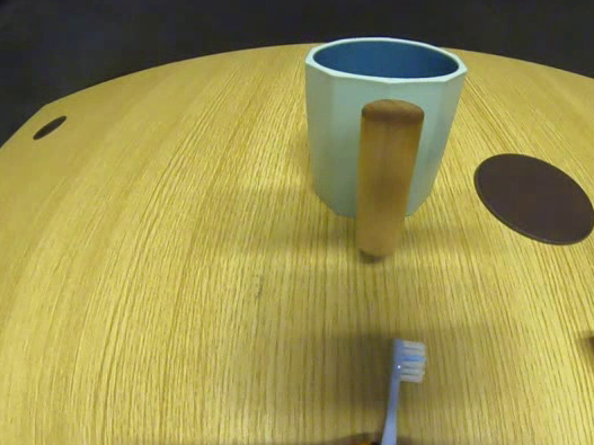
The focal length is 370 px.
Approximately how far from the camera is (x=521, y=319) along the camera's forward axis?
0.530ft

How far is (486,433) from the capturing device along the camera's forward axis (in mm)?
123

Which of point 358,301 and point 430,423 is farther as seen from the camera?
point 358,301

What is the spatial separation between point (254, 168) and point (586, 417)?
285mm

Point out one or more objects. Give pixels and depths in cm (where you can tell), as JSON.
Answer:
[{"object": "toothbrush", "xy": [404, 370]}, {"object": "desk", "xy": [122, 338], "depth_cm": 19.0}, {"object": "coaster", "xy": [534, 198], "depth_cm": 22.1}]

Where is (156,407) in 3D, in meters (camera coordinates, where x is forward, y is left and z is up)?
(0.159, 0.082, -0.102)

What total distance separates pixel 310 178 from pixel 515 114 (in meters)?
0.230

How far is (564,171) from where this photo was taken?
9.54 inches

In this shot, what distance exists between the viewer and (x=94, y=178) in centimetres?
30.7

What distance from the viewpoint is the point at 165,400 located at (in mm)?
161

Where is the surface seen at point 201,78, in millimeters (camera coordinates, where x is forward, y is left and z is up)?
(425, 133, 215)

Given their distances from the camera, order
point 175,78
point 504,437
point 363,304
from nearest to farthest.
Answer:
point 504,437, point 363,304, point 175,78

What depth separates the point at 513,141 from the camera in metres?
0.272

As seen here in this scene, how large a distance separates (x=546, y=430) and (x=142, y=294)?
0.246 m

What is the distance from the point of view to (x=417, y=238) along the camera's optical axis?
0.681ft

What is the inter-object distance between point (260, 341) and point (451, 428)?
0.353ft

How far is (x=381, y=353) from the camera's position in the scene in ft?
0.526

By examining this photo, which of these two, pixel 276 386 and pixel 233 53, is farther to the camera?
pixel 233 53
